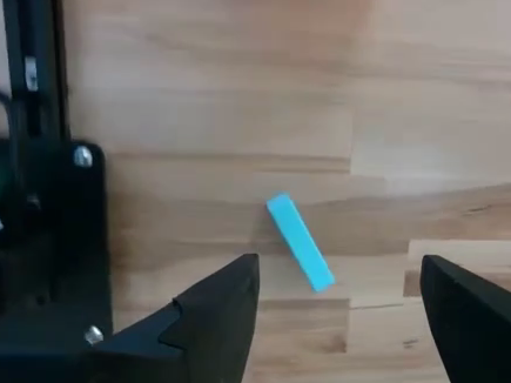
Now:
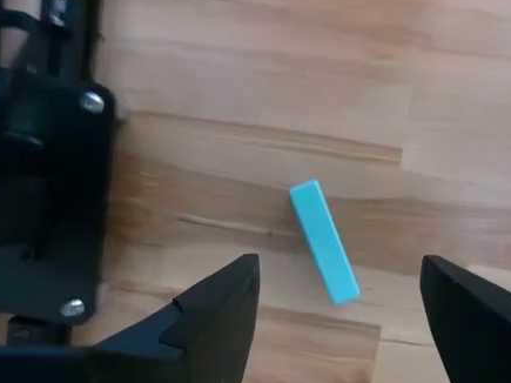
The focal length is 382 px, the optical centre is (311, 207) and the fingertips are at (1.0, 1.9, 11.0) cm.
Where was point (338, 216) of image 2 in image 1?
[307, 219]
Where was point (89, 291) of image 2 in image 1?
[106, 320]
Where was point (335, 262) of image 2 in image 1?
[311, 257]
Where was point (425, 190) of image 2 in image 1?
[371, 189]
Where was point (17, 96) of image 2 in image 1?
[18, 168]
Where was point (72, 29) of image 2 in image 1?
[47, 93]
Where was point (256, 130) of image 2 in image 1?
[228, 158]
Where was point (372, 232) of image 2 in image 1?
[337, 227]
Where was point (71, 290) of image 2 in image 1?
[89, 321]
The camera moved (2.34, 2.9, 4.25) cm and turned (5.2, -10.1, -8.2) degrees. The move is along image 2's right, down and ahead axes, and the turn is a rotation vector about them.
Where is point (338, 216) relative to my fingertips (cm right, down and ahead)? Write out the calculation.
Match in image 1: (307, 219)
Lens distortion: small
With the camera's turn undone = (307, 219) rotated by (-5.2, 10.1, 8.2) degrees = (371, 258)
Disparity in y = 258 - 216 = 42 px
Pixels from centre = 258 - 207 = 51 px
Depth = (focal length * move down - pixels from centre * move ahead) / disparity = (382 * 2.9 - 51 * 4.25) / 42 = (1107.8 - 216.75) / 42 = 891.05 / 42 = 21.2 cm
Right of the camera = (x - centre x) * depth / focal length = (338 - 311) * 21.2 / 382 = 1.5 cm
Down from the camera = (y - centre y) * depth / focal length = (216 - 207) * 21.2 / 382 = 0.5 cm
From the fingertips = (right, down, depth) - fingertips = (1.5, 0.5, 21.2) - (1.0, 1.9, 11.0) = (0.5, -1.4, 10.2) cm
Between the fingers? no
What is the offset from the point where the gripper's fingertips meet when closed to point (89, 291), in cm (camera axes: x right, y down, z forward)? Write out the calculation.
Match in image 1: (106, 320)
Lens distortion: small
With the camera's turn undone = (106, 320) rotated by (-5.2, 10.1, 8.2) degrees = (166, 324)
Disparity in x = 166 - 89 = 77 px
Pixels from centre = 166 - 311 = -145 px
Depth = (focal length * move right - pixels from centre * move ahead) / disparity = (382 * 2.34 - (-145) * 4.25) / 77 = (893.88 - (-616.25)) / 77 = 1510.13 / 77 = 19.6 cm
Right of the camera = (x - centre x) * depth / focal length = (89 - 311) * 19.6 / 382 = -11.4 cm
Down from the camera = (y - centre y) * depth / focal length = (291 - 207) * 19.6 / 382 = 4.3 cm
From the fingertips = (right, down, depth) - fingertips = (-11.4, 4.3, 19.6) - (1.0, 1.9, 11.0) = (-12.4, 2.4, 8.6) cm
Between the fingers? no
